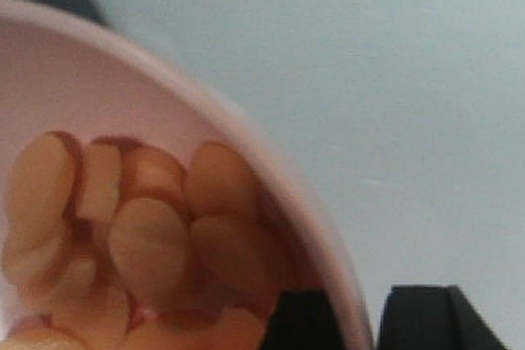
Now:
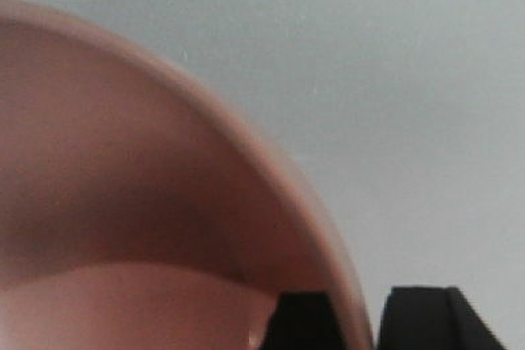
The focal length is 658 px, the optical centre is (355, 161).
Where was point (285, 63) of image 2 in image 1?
[475, 79]
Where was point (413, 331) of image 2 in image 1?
on the gripper
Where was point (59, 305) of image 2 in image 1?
hidden
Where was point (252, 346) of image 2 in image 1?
out of view
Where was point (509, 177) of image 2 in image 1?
out of view
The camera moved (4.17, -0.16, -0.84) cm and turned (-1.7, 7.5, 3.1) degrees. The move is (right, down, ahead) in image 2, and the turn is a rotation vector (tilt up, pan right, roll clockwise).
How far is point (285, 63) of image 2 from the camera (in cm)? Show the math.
Same point in image 1: (475, 79)
Lens distortion: small
With the camera's turn undone = (475, 79) rotated by (1.7, -7.5, -3.1) degrees = (383, 56)
Disparity in x = 383 - 285 = 98 px
Pixels from centre = 383 - 355 = 28 px
Depth = (focal length * move right - pixels from centre * move ahead) / disparity = (658 * 4.17 - 28 * (-0.84)) / 98 = (2743.86 - (-23.52)) / 98 = 2767.38 / 98 = 28.2 cm
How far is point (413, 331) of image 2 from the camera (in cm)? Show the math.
Same point in image 1: it moves with the camera, so can't triangulate
Depth by eye ≈ 10.3 cm
